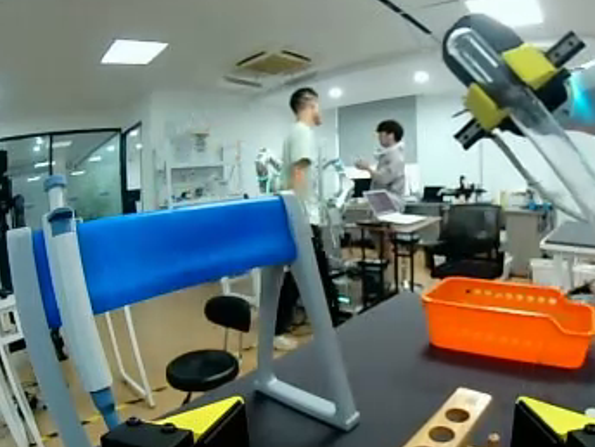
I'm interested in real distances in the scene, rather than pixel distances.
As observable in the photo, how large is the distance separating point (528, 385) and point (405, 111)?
5.916m

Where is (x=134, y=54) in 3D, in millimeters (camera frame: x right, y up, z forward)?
(-1775, 1763, 3282)

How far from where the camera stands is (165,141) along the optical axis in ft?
15.203

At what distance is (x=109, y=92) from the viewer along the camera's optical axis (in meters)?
4.393

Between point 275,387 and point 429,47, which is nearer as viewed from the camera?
point 275,387

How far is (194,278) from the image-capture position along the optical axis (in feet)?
1.002

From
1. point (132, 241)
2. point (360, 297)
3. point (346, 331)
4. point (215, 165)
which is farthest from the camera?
point (215, 165)

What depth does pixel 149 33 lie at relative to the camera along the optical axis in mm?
2952

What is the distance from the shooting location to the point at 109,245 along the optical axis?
0.261 m

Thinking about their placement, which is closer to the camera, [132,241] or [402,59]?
[132,241]

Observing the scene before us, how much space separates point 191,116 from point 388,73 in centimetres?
270.7

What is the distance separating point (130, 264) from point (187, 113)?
16.531ft

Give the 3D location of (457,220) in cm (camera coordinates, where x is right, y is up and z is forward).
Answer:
(129.9, 3.9, 281.0)

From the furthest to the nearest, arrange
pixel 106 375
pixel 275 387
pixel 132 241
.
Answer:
pixel 275 387 → pixel 132 241 → pixel 106 375

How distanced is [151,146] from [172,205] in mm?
890

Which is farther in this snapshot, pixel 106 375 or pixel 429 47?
pixel 429 47

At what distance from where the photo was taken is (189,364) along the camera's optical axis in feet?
4.639

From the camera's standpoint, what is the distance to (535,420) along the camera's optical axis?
0.070 m

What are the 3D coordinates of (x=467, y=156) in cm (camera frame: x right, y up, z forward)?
(253.7, 107.7, 511.7)

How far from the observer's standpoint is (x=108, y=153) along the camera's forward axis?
533.8cm

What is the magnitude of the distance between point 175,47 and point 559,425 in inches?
160.95

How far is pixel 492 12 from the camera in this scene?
97.80 inches

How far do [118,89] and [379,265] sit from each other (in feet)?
13.398
